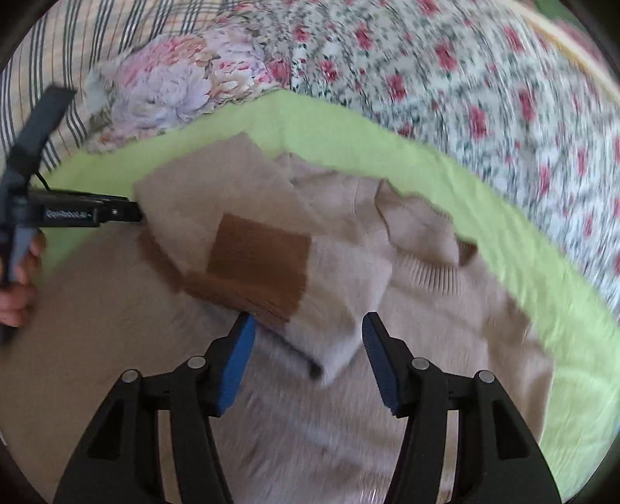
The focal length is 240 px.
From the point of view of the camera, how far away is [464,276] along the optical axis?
0.645 feet

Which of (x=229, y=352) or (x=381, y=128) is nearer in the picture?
(x=229, y=352)

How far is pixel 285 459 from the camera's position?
0.288 ft

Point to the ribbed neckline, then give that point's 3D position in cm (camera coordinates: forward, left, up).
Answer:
(430, 271), at (19.1, -10.7, -1.2)

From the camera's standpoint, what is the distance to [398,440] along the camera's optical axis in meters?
0.102

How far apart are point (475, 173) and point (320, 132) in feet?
0.844

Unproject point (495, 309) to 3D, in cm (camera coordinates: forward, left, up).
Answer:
(18.4, -19.0, -5.2)

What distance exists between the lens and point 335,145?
30.6 centimetres

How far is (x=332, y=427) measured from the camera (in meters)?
0.104

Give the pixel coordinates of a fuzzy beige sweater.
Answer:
(446,310)

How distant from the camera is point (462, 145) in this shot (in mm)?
302

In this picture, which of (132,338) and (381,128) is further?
(381,128)

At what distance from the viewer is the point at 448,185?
27.8 centimetres

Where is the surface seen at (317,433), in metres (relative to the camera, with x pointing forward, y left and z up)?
(0.100, -0.005, -0.091)

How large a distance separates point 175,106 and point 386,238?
0.443 metres

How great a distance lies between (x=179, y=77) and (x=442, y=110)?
0.479 meters

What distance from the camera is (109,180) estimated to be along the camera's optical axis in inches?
8.63

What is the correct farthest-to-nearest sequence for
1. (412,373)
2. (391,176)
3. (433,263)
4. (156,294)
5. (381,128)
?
(381,128) → (391,176) → (433,263) → (156,294) → (412,373)

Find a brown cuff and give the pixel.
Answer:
(260, 264)

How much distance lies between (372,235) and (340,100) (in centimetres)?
35.2
